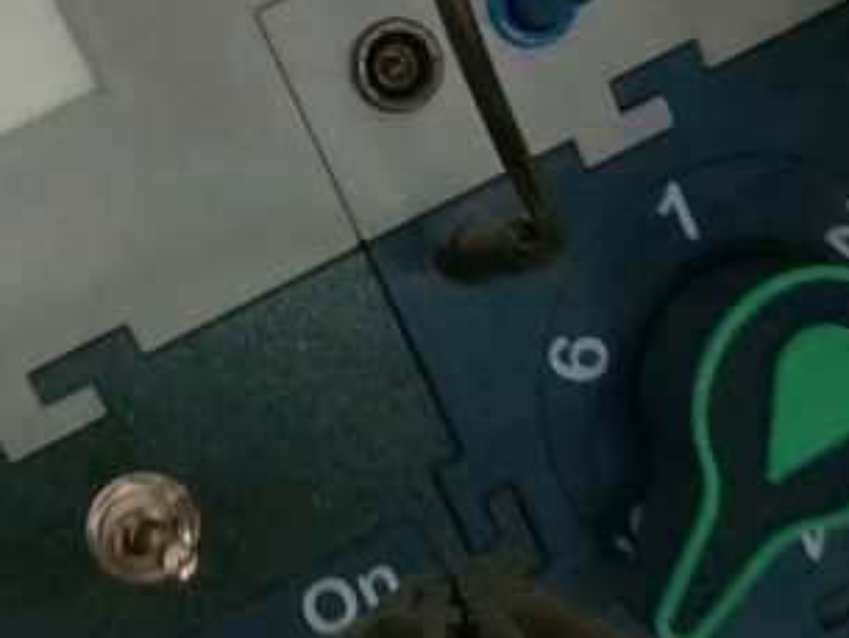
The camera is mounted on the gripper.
[request] Turned a quarter turn counterclockwise, would the green-marked knob sit above the top switch in the picture?
[reply] yes
[request] Suppose a straight sweep across the picture passes the green-marked knob and then the top switch. Does it end on the right or left side?
[reply] left
